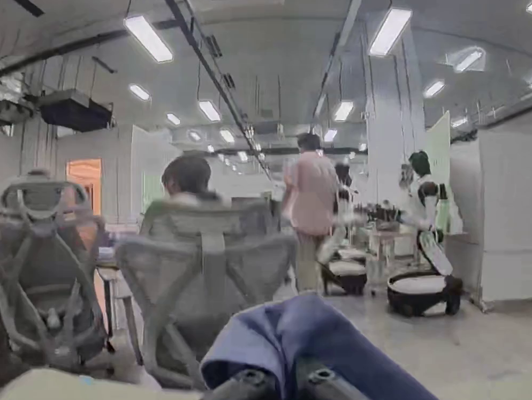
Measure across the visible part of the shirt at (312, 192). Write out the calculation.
True span ≈ 75.5 cm
Edge pixels: (312, 150), (312, 235)
Span in the image = 235 - 150 = 85 px
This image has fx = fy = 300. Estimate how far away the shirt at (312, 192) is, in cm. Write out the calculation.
Distance = focal length * true span / span in the image = 300 * 75.5 / 85 = 266.5 cm
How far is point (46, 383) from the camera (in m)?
0.680
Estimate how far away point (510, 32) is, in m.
4.450
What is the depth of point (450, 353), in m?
1.755
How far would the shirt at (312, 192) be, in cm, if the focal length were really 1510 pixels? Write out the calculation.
Distance = focal length * true span / span in the image = 1510 * 75.5 / 85 = 1341.2 cm
